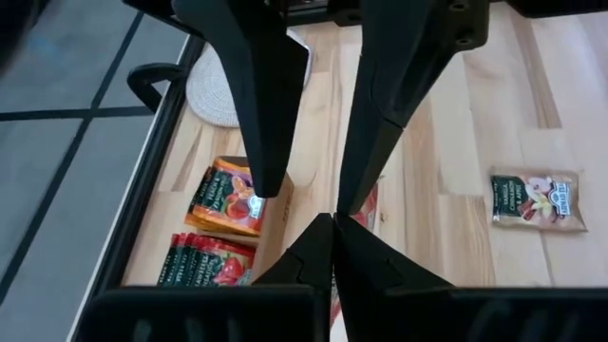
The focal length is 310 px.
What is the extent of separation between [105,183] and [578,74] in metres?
1.849

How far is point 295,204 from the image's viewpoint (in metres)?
0.358

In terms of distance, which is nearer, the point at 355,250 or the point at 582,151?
the point at 355,250

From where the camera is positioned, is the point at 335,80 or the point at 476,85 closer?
the point at 476,85

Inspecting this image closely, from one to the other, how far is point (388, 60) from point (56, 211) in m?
2.011

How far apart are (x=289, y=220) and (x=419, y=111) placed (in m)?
0.206

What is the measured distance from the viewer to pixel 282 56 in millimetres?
126

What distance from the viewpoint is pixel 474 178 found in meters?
0.325

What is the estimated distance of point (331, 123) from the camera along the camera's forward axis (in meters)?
0.398

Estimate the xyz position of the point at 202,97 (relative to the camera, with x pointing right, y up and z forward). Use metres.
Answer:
(-0.155, 0.116, 0.462)

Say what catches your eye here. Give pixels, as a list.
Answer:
- round pale disc [223, 90]

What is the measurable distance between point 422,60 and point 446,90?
31.7 cm

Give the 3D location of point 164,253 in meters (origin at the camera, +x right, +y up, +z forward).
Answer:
(-0.169, -0.095, 0.368)

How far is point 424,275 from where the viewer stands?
6.3 cm

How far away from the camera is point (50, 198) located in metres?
1.641

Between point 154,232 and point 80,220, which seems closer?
point 154,232

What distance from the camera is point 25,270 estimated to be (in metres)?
1.462

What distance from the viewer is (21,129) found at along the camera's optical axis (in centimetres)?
197.3
